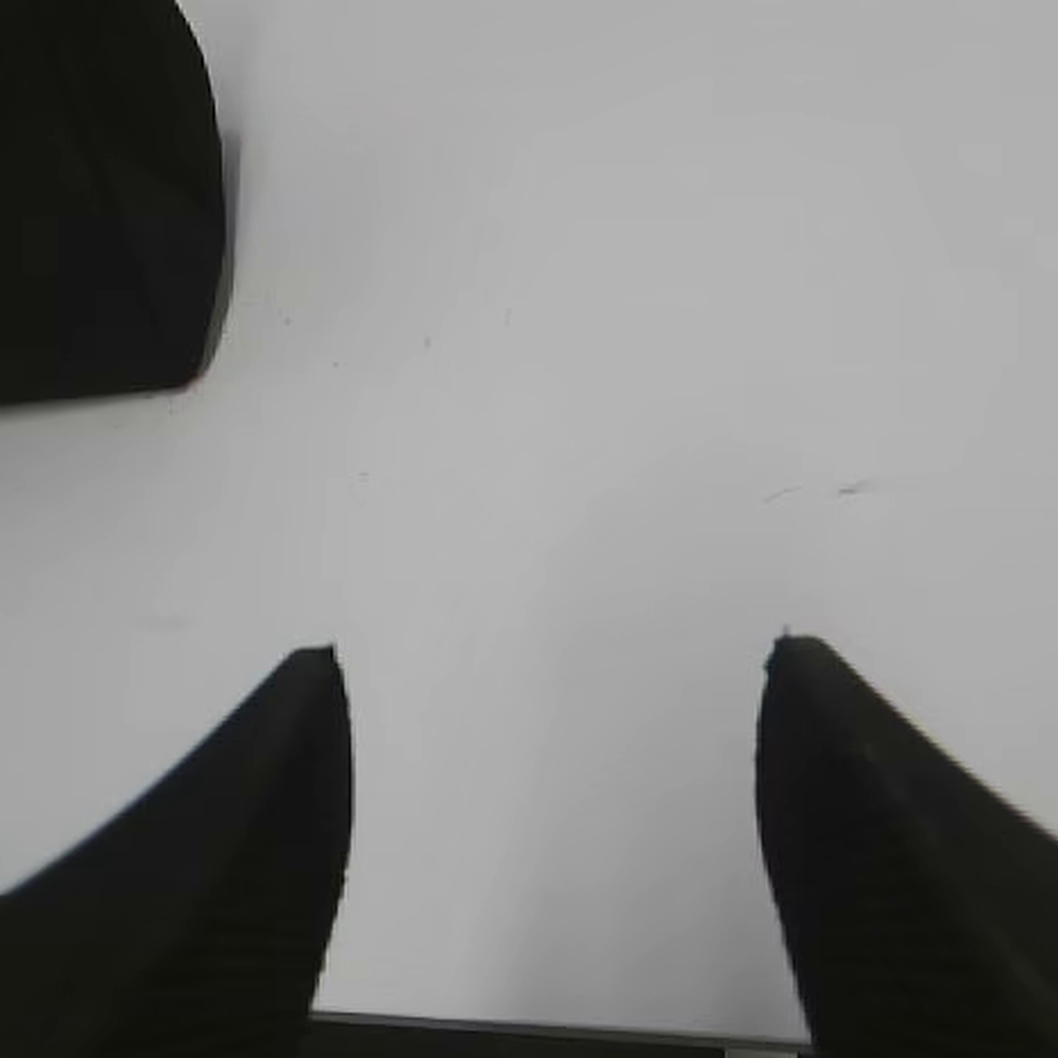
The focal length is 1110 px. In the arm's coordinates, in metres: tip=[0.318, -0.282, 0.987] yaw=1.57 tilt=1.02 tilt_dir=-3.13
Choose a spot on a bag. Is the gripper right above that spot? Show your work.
Bag: at (26, 205)
Spot straight below the gripper: (561, 1056)
Offset right in the image ≈ -0.174 m
Offset up in the image ≈ 0.247 m
Image right, in the arm's axes = (cos(yaw), sin(yaw)) = (cos(1.57), sin(1.57)) = (0.001, 1.000)
Image up, in the arm's axes = (-sin(yaw), cos(yaw)) = (-1.000, 0.001)
Move = offset right × image right + offset up × image up = -0.174 × (0.001, 1.000) + 0.247 × (-1.000, 0.001) = (-0.247, -0.174) m
New position = tip + move = (0.318, -0.282) + (-0.247, -0.174) = (0.071, -0.456) m
Distance to move = √((-0.247)² + (-0.174)²) = 0.302 m
Lined up (within 0.02 m)? 0.302 ≥ 0.02, so no
